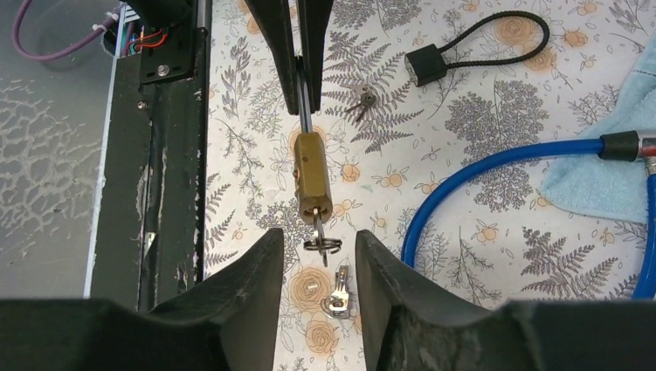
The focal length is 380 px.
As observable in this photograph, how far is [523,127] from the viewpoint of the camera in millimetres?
349

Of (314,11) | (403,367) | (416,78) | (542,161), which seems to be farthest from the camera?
(416,78)

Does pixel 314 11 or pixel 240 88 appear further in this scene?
pixel 240 88

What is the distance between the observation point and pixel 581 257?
0.306m

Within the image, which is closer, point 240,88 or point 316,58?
point 316,58

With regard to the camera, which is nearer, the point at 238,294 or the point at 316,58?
the point at 238,294

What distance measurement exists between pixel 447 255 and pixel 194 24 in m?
0.402

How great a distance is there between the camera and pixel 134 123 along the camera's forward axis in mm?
441

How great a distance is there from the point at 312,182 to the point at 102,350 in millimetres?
102

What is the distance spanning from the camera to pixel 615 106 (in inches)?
13.29

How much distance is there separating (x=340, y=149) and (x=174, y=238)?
194mm

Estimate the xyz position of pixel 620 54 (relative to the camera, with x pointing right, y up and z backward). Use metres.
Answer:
(0.270, 0.121, -0.353)

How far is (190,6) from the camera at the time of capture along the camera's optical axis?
18.77 inches

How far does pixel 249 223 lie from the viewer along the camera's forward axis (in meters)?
0.375

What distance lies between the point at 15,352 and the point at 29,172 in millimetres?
543

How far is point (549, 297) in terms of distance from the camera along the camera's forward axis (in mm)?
302

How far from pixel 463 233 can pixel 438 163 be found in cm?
6.9

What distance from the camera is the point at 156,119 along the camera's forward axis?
1.440 feet

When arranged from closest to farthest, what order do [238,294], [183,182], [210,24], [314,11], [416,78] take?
[238,294], [314,11], [416,78], [183,182], [210,24]

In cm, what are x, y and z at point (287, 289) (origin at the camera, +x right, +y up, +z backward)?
(-3.7, -9.6, -34.7)

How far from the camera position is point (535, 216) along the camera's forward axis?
323 millimetres

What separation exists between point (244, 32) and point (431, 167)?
27.7cm

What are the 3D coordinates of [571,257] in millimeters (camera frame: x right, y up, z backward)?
(198, -58, -308)
